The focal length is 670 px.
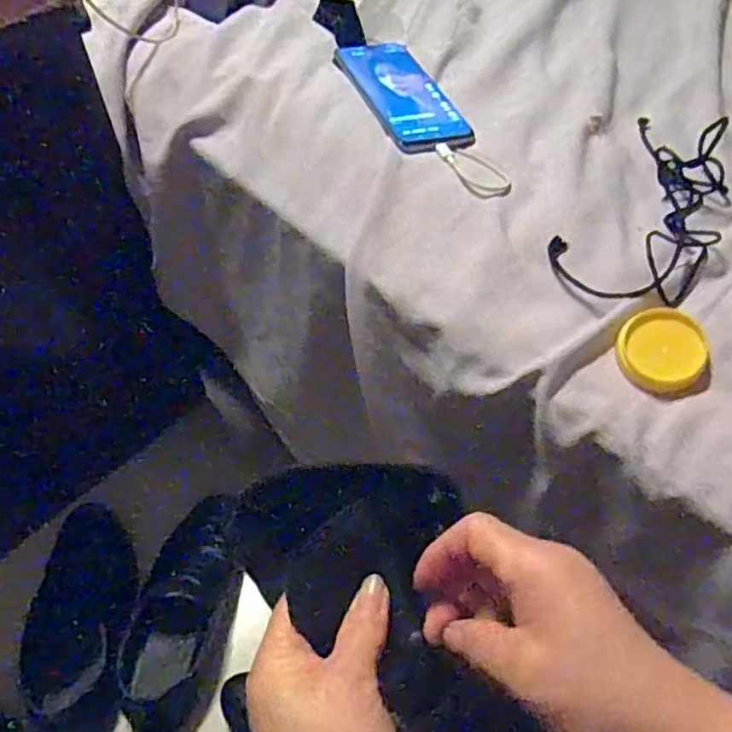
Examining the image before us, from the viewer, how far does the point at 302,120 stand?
584mm

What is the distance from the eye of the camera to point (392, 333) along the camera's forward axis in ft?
1.77

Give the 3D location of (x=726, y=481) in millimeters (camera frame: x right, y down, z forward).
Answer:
(221, 71, 412)

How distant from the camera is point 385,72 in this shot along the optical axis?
62.2cm

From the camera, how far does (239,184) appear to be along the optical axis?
0.59 meters

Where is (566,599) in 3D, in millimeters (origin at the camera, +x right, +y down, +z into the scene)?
(80, 94, 271)

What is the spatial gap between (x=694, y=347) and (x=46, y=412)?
70.3cm

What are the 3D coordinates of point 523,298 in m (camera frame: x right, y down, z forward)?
(0.114, -0.049, 0.488)

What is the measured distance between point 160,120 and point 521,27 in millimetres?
377

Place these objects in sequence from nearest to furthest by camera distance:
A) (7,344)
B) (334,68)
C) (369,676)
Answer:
(369,676)
(334,68)
(7,344)

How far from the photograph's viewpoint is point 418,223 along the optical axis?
531 mm

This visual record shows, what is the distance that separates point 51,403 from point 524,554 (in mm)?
687

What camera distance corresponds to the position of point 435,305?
50.2cm

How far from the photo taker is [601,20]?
2.311ft

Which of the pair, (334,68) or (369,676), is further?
(334,68)

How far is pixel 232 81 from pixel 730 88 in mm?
465

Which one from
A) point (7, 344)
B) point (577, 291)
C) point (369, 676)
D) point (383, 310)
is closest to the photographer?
point (369, 676)

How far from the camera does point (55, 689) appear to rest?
73.6 centimetres

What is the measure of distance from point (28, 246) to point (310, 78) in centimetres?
38.4

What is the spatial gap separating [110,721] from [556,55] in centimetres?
84.0

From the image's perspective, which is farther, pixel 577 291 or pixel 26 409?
pixel 26 409

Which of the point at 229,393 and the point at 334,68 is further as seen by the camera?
the point at 229,393

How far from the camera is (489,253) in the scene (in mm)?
508
